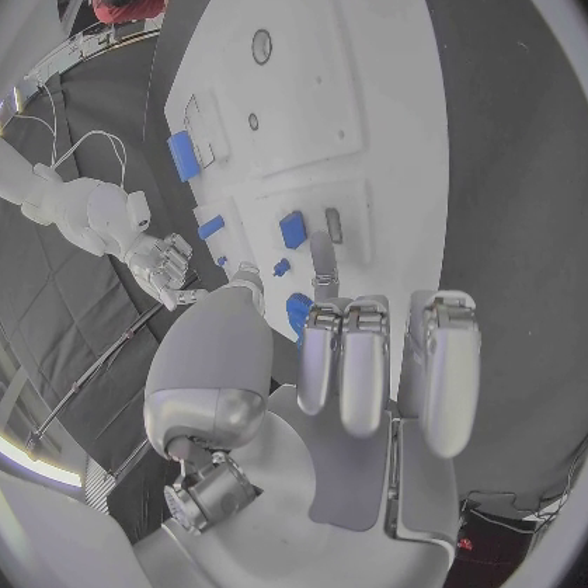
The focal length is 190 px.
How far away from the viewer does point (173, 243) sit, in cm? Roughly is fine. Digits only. 30
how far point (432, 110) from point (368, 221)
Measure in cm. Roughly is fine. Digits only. 7
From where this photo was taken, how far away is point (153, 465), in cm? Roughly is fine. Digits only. 72
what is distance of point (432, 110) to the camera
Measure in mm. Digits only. 63
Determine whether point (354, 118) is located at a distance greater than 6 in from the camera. No
